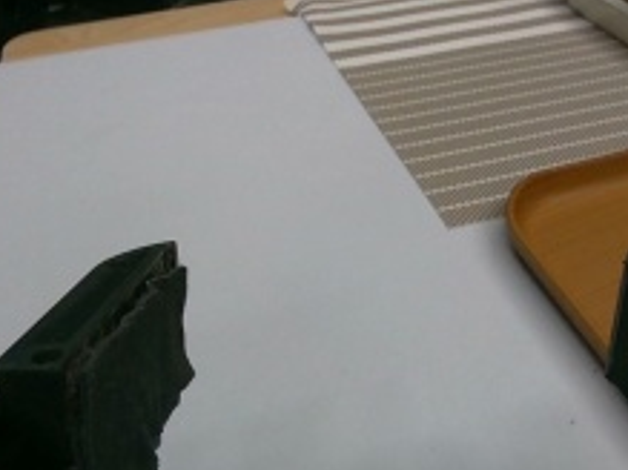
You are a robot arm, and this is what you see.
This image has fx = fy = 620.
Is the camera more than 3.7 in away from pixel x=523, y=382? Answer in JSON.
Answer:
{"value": true}
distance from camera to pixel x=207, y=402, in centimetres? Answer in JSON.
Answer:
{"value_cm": 20.1}
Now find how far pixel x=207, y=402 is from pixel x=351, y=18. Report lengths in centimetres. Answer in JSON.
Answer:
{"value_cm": 30.3}
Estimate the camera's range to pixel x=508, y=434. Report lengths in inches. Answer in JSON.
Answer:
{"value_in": 7.3}
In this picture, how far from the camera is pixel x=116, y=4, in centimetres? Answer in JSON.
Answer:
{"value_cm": 172.1}
